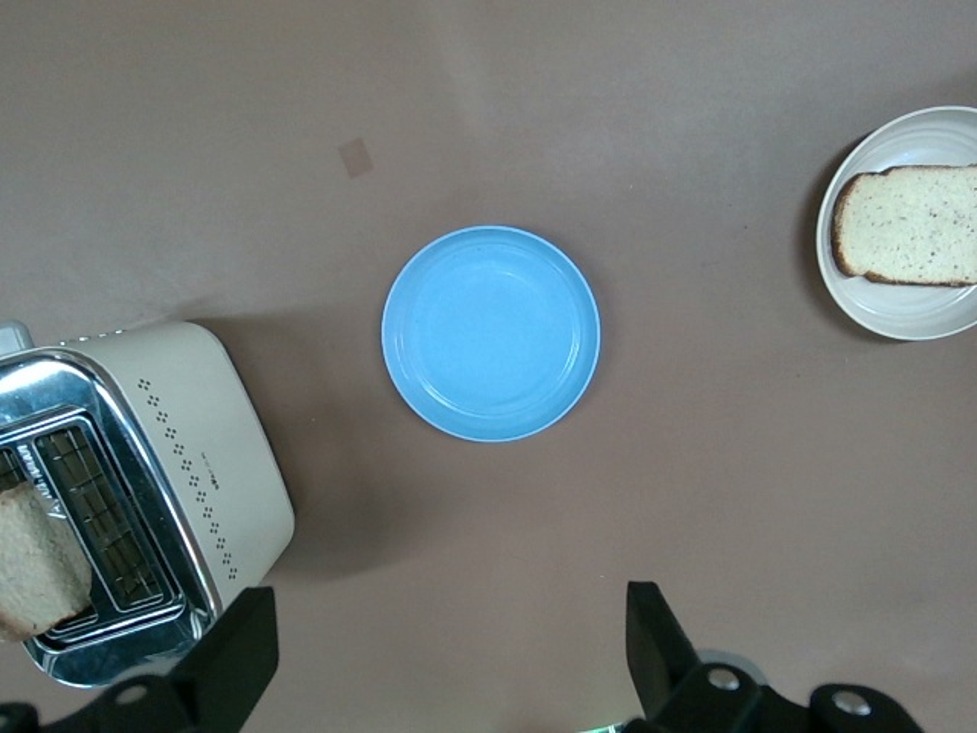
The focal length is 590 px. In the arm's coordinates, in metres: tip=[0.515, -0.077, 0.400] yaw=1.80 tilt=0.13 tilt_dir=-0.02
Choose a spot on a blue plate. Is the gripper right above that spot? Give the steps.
Blue plate: at (489, 335)
Going straight down, the gripper lands at: (496, 347)
Gap right in the image ≈ -0.006 m
Gap up in the image ≈ 0.012 m
Image right, in the arm's axes = (cos(yaw), sin(yaw)) = (cos(1.80), sin(1.80)) = (-0.227, 0.974)
Image up, in the arm's axes = (-sin(yaw), cos(yaw)) = (-0.974, -0.227)
Move = gap right · image right + gap up · image up = -0.006 · (-0.227, 0.974) + 0.012 · (-0.974, -0.227) = (-0.010, -0.009) m
Goal = tip + move = (0.515, -0.077) + (-0.010, -0.009) = (0.505, -0.086) m
Length of the move = √((-0.010)² + (-0.009)²) = 0.013 m
Lined up (within 0.02 m)? 0.013 < 0.02, so yes
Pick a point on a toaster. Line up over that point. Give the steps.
Toaster: at (185, 443)
Going straight down, the gripper lands at: (496, 347)
Gap right in the image ≈ -0.232 m
Gap up in the image ≈ -0.047 m
Image right, in the arm's axes = (cos(yaw), sin(yaw)) = (cos(1.80), sin(1.80)) = (-0.227, 0.974)
Image up, in the arm's axes = (-sin(yaw), cos(yaw)) = (-0.974, -0.227)
Move = gap right · image right + gap up · image up = -0.232 · (-0.227, 0.974) + (-0.047) · (-0.974, -0.227) = (0.098, -0.215) m
Goal = tip + move = (0.515, -0.077) + (0.098, -0.215) = (0.613, -0.292) m
Length of the move = √(0.098² + (-0.215)²) = 0.236 m
Lined up before moving (within 0.02 m)? 0.236 ≥ 0.02, so no
